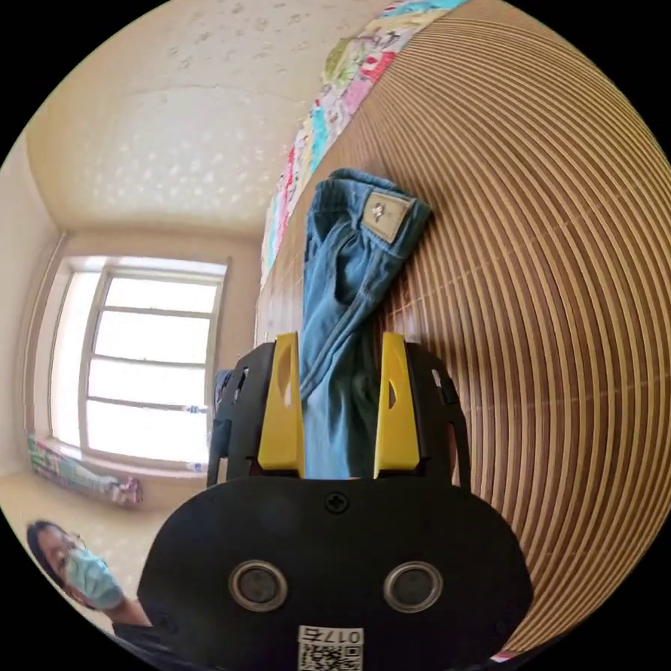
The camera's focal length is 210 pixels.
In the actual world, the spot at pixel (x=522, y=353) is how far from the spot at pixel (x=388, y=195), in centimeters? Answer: 16.4
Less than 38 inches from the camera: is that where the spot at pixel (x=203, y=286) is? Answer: No
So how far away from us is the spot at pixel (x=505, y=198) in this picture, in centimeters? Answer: 8.8
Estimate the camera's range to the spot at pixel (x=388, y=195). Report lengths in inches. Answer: 6.5
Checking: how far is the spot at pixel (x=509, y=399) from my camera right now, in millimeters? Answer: 87
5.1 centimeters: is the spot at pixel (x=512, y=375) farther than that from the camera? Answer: Yes
